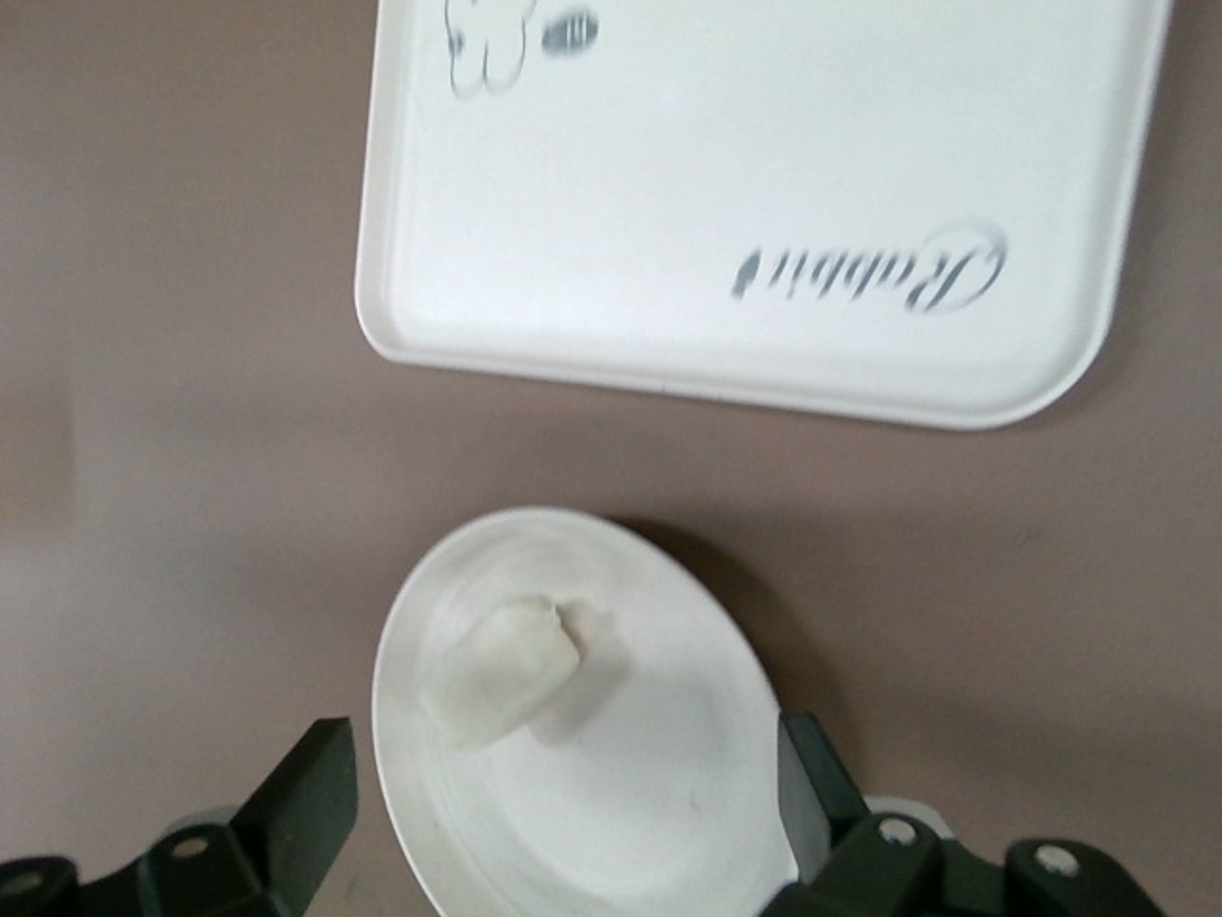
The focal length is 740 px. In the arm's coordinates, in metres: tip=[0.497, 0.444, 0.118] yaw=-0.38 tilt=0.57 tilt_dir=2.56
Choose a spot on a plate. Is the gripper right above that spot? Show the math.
Plate: at (625, 803)
Where the gripper would land: (745, 632)
Gap right in the image: about -0.052 m
Gap up in the image: about -0.074 m
Image right, in the arm's axes = (cos(yaw), sin(yaw)) = (cos(-0.38), sin(-0.38)) = (0.929, -0.371)
Image up, in the arm's axes = (-sin(yaw), cos(yaw)) = (0.371, 0.929)
Move = gap right * image right + gap up * image up = -0.052 * (0.929, -0.371) + (-0.074) * (0.371, 0.929) = (-0.076, -0.049) m
Goal = tip + move = (0.497, 0.444) + (-0.076, -0.049) = (0.421, 0.395) m
Length of the move = sqrt((-0.076)^2 + (-0.049)^2) = 0.090 m
Lined up (within 0.02 m)? 0.090 >= 0.02, so no
